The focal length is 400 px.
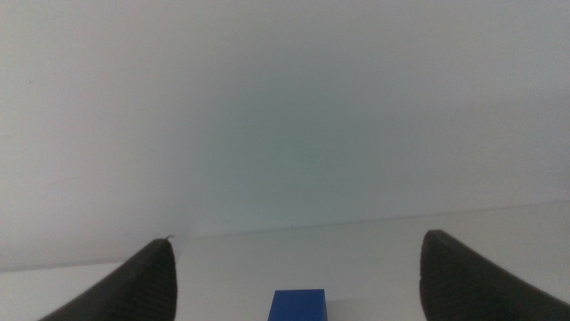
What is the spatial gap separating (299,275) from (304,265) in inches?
0.96

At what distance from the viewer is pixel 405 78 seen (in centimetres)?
58.1

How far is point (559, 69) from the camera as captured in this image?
57.3cm

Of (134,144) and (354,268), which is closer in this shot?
(354,268)

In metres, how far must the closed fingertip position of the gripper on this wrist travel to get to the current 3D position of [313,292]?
0.295

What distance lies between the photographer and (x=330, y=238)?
614 millimetres

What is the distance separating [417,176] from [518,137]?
0.516 feet

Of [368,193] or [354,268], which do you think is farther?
[368,193]

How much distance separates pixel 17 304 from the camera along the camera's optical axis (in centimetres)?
54.6

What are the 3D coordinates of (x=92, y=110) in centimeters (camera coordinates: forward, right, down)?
(60.6, -28.8, -7.6)

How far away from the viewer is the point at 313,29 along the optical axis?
1.843 feet

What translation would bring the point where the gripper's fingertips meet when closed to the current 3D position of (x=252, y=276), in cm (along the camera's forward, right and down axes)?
(42.1, -4.7, 12.4)

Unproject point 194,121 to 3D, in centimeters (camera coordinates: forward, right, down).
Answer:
(60.8, -13.5, -5.9)

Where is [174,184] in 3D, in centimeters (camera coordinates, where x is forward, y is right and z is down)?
(64.2, -17.6, 3.7)

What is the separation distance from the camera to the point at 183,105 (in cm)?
60.1

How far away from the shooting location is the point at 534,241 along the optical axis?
537 mm

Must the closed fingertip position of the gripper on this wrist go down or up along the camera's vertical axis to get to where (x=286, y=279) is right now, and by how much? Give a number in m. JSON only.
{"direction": "down", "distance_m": 0.123}

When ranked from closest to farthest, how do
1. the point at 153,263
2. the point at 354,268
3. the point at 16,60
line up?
the point at 153,263
the point at 354,268
the point at 16,60

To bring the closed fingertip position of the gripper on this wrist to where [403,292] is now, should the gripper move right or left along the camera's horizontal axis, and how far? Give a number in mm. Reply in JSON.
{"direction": "right", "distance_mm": 134}

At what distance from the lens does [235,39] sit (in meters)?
0.569

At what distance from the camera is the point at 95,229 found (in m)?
0.671

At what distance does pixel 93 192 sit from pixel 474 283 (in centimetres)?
66.0

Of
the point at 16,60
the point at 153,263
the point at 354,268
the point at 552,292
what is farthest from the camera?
the point at 16,60

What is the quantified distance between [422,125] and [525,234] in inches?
8.00

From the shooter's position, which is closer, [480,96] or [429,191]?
[480,96]

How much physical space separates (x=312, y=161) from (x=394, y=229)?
162mm

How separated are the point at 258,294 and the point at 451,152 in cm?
35.5
